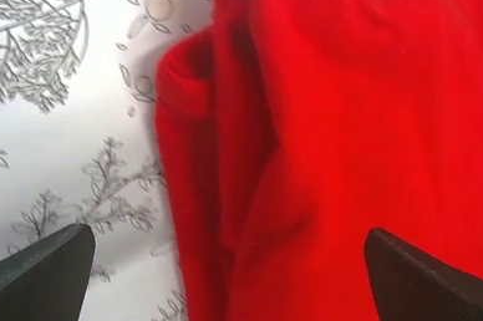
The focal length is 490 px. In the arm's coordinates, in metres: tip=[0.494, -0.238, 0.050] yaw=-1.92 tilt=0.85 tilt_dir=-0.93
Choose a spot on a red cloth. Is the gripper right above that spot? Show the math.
Red cloth: at (422, 92)
Spot straight below the gripper: (183, 214)
Gap right in the image ≈ 0.089 m
Gap up in the image ≈ 0.042 m
Image right, in the arm's axes = (cos(yaw), sin(yaw)) = (cos(-1.92), sin(-1.92)) = (-0.342, -0.940)
Image up, in the arm's axes = (-sin(yaw), cos(yaw)) = (0.940, -0.342)
Move = gap right * image right + gap up * image up = 0.089 * (-0.342, -0.940) + 0.042 * (0.940, -0.342) = (0.009, -0.098) m
Target = tip + move = (0.494, -0.238) + (0.009, -0.098) = (0.503, -0.336) m
Length of the move = sqrt(0.009^2 + (-0.098)^2) = 0.098 m
Lined up (within 0.02 m)? 0.098 >= 0.02, so no
